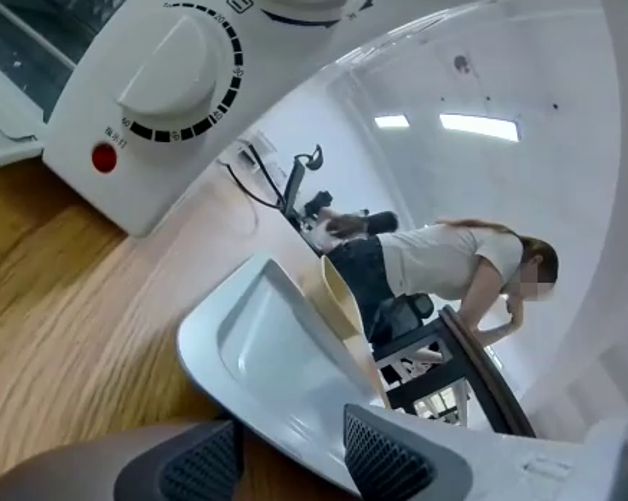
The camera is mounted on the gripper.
Question: Locate any tray with one point.
Answer: (270, 358)

Question: Say the depth of the spot at (259, 101). Roughly is fine.
Answer: 8 cm

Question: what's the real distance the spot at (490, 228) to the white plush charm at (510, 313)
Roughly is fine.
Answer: not in the image

